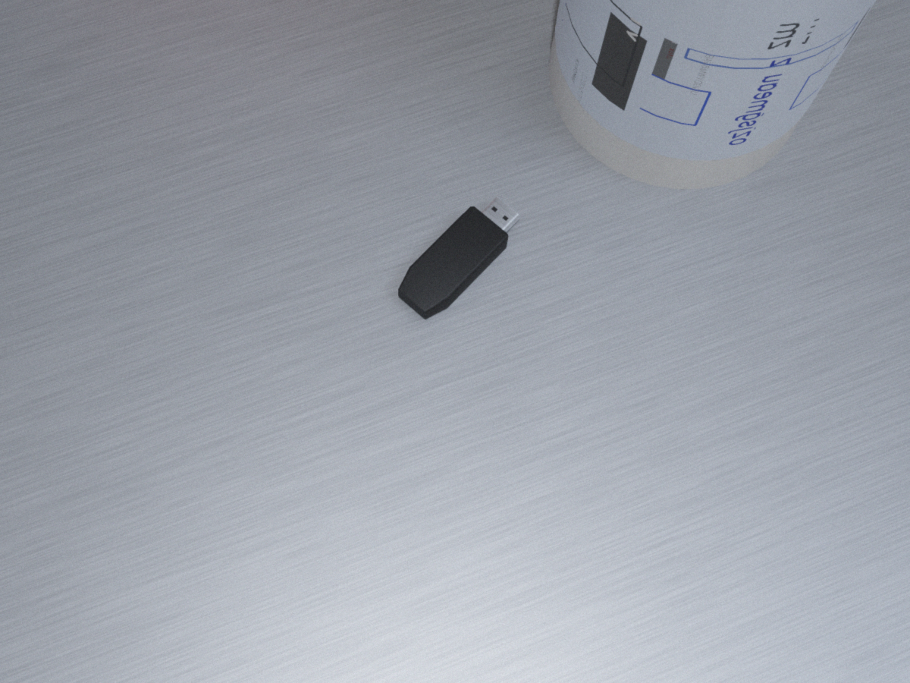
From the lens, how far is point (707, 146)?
254 mm

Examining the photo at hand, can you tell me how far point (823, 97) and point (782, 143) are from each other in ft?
0.079

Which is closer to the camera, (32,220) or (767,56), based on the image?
(767,56)

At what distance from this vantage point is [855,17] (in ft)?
0.725

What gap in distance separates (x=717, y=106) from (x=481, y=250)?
64mm

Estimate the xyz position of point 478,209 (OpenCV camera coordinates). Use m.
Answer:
(0.006, -0.032, 0.263)

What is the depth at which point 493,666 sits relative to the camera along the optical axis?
0.234 metres

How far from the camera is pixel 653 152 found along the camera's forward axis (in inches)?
10.29

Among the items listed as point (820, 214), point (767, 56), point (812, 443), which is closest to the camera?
point (767, 56)

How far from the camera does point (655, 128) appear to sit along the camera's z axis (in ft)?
0.825

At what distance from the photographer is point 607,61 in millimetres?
242

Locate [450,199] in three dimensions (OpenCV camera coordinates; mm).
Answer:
(-1, -36, 272)

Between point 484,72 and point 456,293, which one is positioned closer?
point 456,293

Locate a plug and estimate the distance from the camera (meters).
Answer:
(457, 258), 0.259 meters

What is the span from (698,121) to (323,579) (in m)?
0.134

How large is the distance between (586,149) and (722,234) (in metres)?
0.041

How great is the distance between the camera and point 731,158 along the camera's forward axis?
0.262 meters

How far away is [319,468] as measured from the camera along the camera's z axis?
0.812 ft
